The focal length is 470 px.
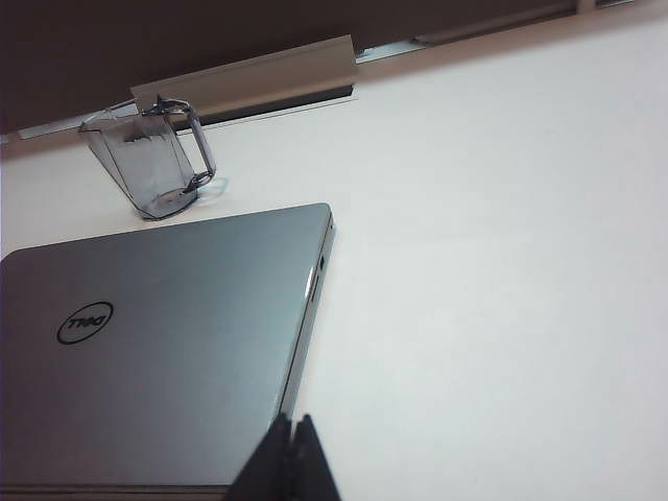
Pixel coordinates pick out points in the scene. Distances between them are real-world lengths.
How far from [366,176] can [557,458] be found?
0.29 meters

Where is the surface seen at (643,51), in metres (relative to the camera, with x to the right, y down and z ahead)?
(0.324, -0.211, 0.507)

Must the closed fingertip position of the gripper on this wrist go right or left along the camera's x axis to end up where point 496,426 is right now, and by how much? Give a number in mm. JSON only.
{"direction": "right", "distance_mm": 81}

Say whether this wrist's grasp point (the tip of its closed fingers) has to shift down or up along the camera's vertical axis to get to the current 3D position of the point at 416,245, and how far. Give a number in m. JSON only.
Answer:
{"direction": "up", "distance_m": 0.039}

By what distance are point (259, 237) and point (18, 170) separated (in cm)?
59.9

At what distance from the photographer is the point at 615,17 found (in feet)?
2.00

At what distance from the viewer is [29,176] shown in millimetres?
706

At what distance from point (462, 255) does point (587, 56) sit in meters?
0.36

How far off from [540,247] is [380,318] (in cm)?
11.3

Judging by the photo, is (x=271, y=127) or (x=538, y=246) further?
(x=271, y=127)

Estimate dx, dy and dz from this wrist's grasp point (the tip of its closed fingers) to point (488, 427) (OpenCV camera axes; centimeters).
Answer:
(7.8, 4.5, 12.4)

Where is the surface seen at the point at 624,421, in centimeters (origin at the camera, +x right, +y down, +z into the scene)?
(12.4, 7.5, 20.7)

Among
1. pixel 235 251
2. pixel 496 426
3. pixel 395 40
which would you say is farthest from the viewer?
pixel 395 40

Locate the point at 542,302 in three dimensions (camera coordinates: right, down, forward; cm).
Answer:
(11.5, 3.0, 27.1)

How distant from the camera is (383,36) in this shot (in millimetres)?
690

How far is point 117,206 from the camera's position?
21.11 inches

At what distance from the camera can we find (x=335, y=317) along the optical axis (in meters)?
0.30

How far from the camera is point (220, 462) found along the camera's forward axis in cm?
21.8

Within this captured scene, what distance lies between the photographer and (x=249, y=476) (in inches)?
3.15

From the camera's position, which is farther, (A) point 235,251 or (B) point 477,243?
(A) point 235,251

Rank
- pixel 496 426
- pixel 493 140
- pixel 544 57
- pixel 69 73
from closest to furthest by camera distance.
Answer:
pixel 496 426, pixel 493 140, pixel 544 57, pixel 69 73

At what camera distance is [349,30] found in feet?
2.27

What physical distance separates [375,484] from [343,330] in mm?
98

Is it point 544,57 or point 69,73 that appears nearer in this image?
point 544,57

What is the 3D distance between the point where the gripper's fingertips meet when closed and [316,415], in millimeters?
161

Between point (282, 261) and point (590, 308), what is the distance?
7.52 inches

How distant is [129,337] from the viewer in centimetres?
30.6
